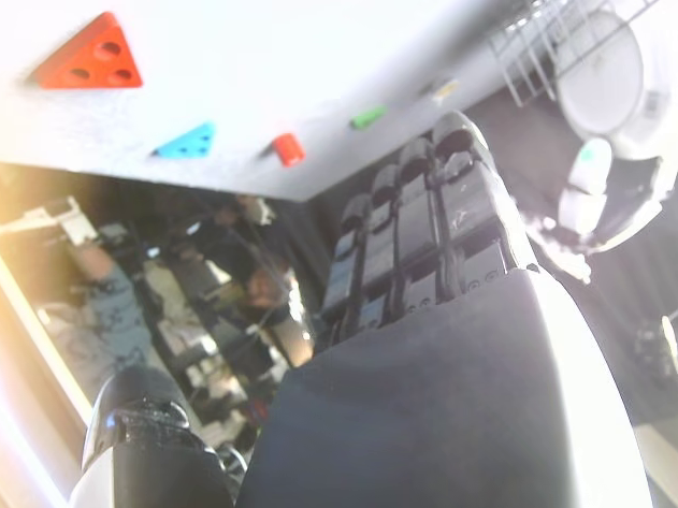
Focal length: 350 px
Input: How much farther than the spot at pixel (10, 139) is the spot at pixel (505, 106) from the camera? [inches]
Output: 23.6
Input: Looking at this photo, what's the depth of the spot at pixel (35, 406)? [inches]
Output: 15.8
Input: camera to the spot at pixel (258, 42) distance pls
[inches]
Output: 10.1
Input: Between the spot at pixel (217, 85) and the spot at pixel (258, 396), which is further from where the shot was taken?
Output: spot at pixel (258, 396)
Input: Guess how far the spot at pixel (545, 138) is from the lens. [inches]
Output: 31.5
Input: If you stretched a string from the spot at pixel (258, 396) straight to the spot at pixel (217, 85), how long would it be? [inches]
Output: 99.0
